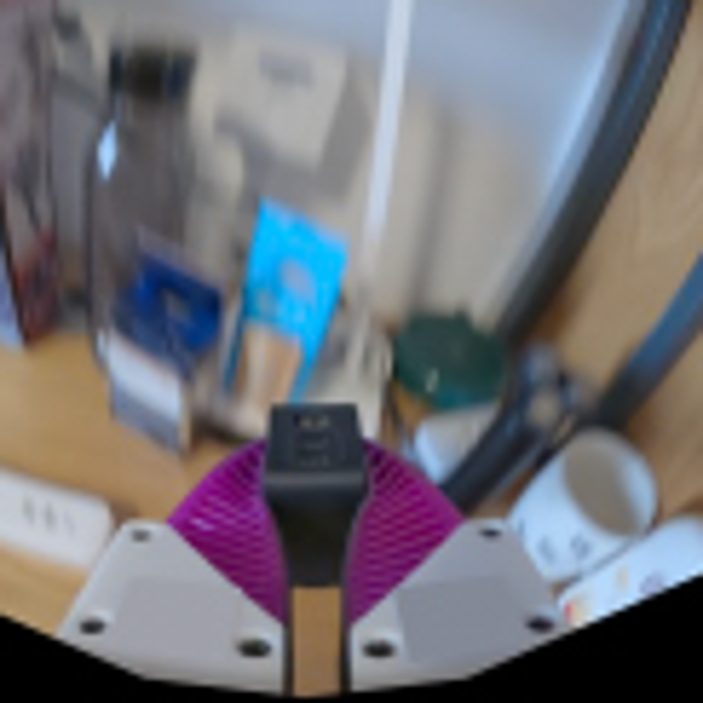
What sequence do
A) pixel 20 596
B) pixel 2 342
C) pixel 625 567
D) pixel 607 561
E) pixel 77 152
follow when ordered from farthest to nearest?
1. pixel 77 152
2. pixel 2 342
3. pixel 607 561
4. pixel 625 567
5. pixel 20 596

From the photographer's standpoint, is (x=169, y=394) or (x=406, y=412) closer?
(x=169, y=394)

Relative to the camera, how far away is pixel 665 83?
0.33 metres

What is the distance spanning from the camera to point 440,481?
366mm

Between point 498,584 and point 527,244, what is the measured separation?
470mm

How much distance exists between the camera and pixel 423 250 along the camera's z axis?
0.51 metres

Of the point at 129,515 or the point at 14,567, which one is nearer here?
the point at 14,567

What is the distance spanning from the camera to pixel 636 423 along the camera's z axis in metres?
0.37

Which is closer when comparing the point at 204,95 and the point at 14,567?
the point at 14,567

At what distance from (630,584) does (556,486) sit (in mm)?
97

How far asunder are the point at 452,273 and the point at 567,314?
5.19 inches

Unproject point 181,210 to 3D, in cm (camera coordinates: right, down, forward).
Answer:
(-10.7, -8.6, 29.6)

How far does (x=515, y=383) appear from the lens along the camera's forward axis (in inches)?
11.47

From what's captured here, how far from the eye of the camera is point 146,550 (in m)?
0.09

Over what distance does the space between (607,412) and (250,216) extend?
371 millimetres

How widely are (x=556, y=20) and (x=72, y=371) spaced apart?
1.660 feet

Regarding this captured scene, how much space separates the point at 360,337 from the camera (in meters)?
0.37

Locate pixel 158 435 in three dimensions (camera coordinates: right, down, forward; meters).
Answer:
(-0.133, 0.064, 0.337)

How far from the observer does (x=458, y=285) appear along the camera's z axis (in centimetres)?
54.1

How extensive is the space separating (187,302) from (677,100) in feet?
1.38

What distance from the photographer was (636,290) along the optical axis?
1.264 ft

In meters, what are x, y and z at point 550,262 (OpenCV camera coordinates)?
(0.201, -0.081, 0.475)

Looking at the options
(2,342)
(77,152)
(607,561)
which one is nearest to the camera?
(607,561)
